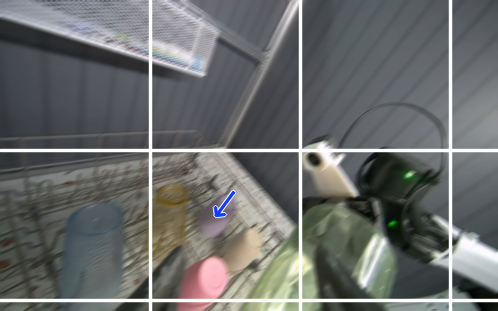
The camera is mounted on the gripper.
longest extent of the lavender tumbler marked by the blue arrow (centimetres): 12.7
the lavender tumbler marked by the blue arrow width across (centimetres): 7.1
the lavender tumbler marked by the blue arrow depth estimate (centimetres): 44.9
